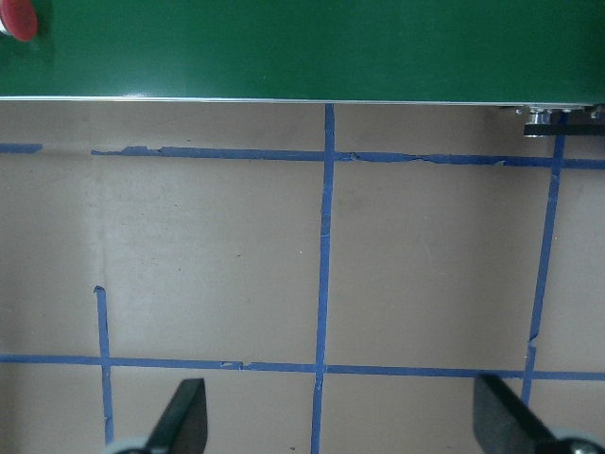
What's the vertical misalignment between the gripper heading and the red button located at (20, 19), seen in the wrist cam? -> 21.1 cm up in the tool frame.
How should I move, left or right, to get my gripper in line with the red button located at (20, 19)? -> Looks like left.
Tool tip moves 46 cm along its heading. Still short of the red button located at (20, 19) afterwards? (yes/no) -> no
